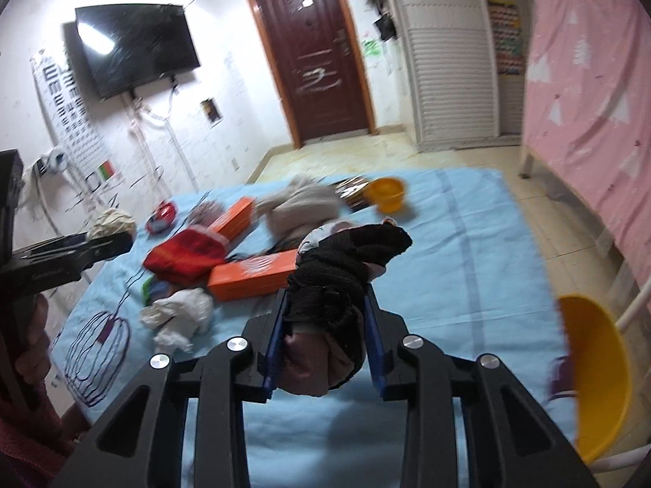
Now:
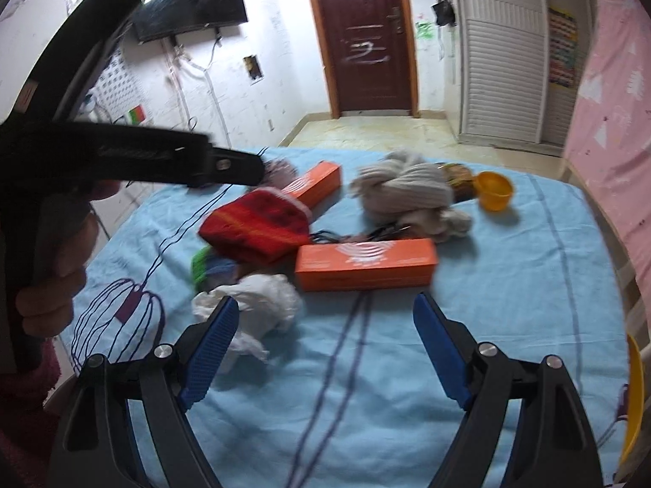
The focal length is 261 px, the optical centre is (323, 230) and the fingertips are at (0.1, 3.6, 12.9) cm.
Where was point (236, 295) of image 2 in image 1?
[165, 305]
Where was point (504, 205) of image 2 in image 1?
[399, 205]
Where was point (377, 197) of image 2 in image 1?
[272, 221]
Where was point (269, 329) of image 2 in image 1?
[194, 329]
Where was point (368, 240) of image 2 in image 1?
[263, 255]
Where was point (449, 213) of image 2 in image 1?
[334, 222]
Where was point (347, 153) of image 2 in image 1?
[269, 186]
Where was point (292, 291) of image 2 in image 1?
[206, 299]
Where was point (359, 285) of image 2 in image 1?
[256, 291]
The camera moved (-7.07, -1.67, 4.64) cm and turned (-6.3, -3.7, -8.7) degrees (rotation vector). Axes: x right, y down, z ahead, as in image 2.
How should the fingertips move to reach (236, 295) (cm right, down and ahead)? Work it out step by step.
Match in image 1: (165, 305)
Lens distortion: too large to triangulate
Depth by eye: about 14.3 cm
Right of the camera: about -5.1 cm
Down from the camera: about 3.8 cm
From the fingertips = (right, down, depth) - fingertips = (-5.1, 3.8, 14.3) - (0.1, 3.6, 12.9) = (-5.2, 0.2, 1.4) cm
Between the fingers? no
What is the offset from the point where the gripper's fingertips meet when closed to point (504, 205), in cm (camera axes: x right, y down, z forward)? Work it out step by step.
Match in image 1: (399, 205)
Lens distortion: too large to triangulate
Depth by eye: about 19.7 cm
Right of the camera: about 16.7 cm
Down from the camera: about -2.4 cm
From the fingertips = (right, down, depth) - fingertips = (16.7, -2.4, 19.7) - (0.1, 3.6, 12.9) = (16.6, -6.0, 6.8) cm
Between the fingers? no
